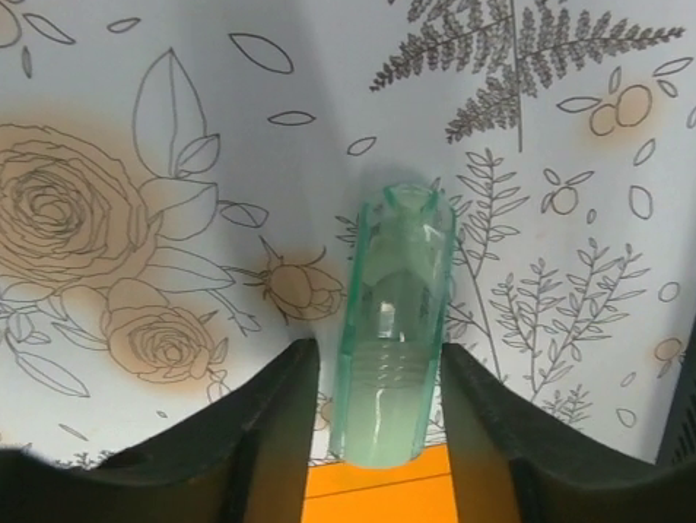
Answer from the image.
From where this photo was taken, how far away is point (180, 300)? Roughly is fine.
around 14 centimetres

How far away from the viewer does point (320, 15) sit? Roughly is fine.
around 11 centimetres

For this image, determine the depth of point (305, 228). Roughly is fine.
around 13 centimetres

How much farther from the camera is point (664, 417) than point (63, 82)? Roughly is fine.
around 7 centimetres

